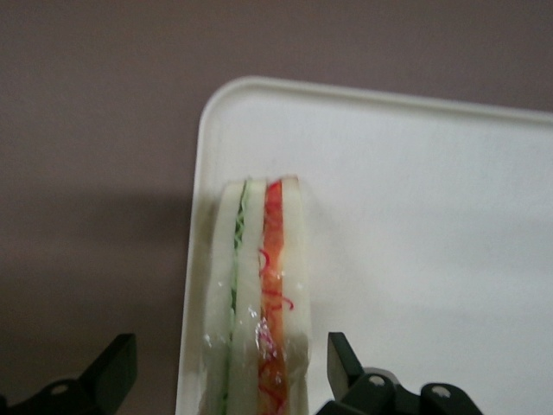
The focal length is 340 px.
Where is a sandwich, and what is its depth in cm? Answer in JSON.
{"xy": [260, 295], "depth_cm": 16.5}
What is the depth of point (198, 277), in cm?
23.0
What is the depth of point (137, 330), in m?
0.238
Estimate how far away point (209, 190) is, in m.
0.224
